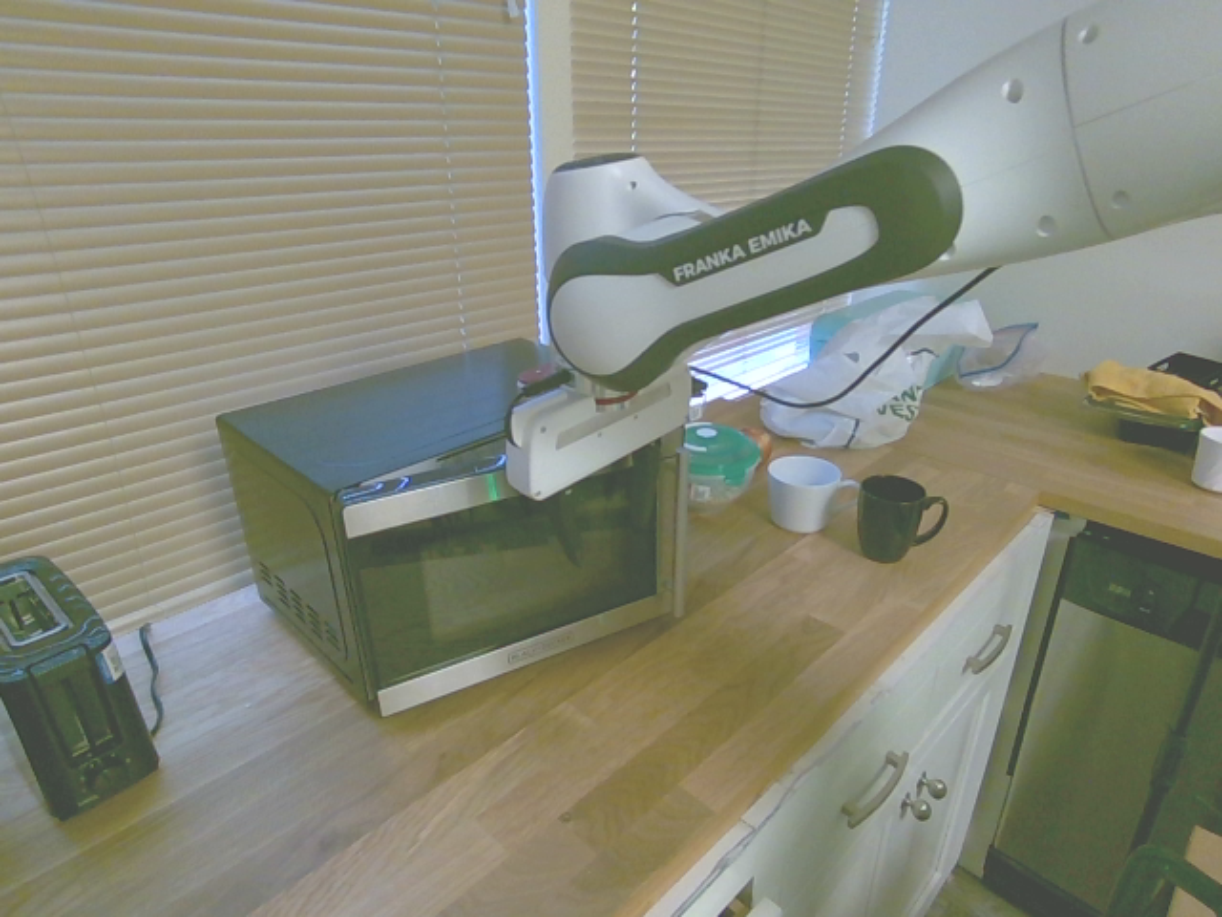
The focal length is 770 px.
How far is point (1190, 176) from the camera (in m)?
0.33
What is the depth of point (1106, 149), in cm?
33.9
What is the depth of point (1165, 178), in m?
0.34
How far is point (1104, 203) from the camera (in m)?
0.35
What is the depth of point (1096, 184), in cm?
34.9
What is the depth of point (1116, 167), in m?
0.34
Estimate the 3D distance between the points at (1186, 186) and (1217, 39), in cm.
5.8
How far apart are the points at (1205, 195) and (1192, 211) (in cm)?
1.2
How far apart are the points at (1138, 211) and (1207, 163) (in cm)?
3.1
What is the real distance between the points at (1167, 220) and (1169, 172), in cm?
3.6
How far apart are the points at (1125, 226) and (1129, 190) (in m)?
0.03
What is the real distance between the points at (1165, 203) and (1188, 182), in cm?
1.3
